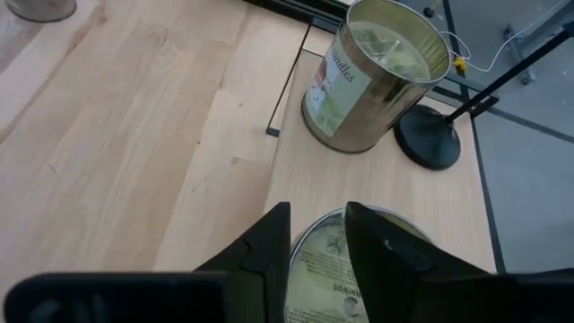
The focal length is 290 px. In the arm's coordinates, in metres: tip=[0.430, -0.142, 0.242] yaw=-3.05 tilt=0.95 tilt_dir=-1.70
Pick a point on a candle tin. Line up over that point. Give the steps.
Candle tin: pixel (336, 264)
Where the gripper would land: (229, 298)
Gap right in the image: about 0.051 m
Gap up in the image: about 0.006 m
Image right, in the arm's axes = (cos(yaw), sin(yaw)) = (cos(-3.05), sin(-3.05)) = (-0.996, -0.091)
Image up, in the arm's axes = (-sin(yaw), cos(yaw)) = (0.091, -0.996)
Move = gap right * image right + gap up * image up = 0.051 * (-0.996, -0.091) + 0.006 * (0.091, -0.996) = (-0.050, -0.011) m
Goal = tip + move = (0.430, -0.142) + (-0.050, -0.011) = (0.380, -0.153) m
Distance to move = sqrt((-0.050)^2 + (-0.011)^2) = 0.051 m
Lined up already (within 0.02 m)? 0.051 >= 0.02, so no
